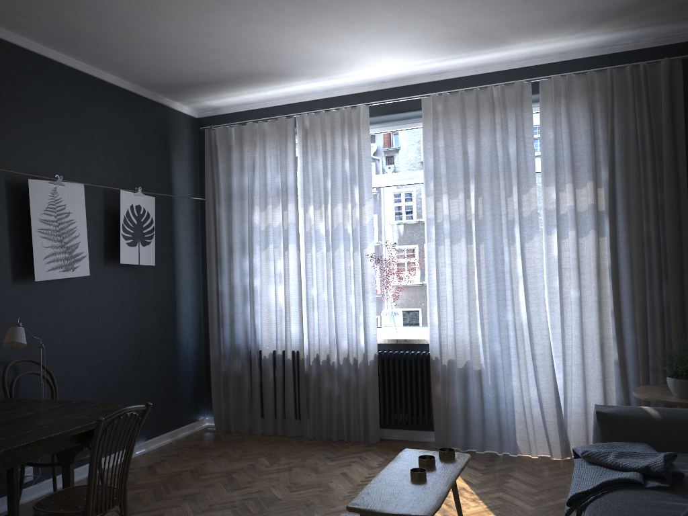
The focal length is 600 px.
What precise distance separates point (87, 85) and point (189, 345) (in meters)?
2.37

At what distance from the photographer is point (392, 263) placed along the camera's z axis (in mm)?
5229

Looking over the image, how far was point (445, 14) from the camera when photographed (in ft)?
12.4

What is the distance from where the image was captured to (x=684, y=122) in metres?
4.23

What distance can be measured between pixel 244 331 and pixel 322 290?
85 cm

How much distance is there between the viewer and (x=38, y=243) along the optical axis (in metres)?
3.87

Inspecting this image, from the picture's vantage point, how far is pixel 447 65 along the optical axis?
4691 mm

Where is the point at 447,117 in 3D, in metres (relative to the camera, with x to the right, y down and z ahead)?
(0.81, -1.17, 4.63)

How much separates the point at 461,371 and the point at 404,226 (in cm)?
137

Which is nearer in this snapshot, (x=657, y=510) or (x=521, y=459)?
(x=657, y=510)

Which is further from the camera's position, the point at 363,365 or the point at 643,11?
the point at 363,365

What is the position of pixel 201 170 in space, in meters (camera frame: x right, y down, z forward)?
(-1.36, -0.93, 5.70)

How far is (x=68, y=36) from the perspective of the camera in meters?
3.91

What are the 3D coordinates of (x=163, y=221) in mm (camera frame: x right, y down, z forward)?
(-1576, -403, 5205)

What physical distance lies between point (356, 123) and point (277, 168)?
0.81 meters

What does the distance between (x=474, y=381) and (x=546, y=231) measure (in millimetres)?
1251

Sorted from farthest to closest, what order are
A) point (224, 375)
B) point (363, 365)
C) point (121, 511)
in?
point (224, 375) > point (363, 365) > point (121, 511)

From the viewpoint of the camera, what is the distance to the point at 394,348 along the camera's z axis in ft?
16.4

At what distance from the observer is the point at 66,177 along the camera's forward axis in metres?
4.23

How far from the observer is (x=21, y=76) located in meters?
3.91

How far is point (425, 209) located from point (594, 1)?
1.82 metres

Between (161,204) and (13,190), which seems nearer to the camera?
(13,190)

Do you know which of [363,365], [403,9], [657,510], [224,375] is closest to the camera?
[657,510]
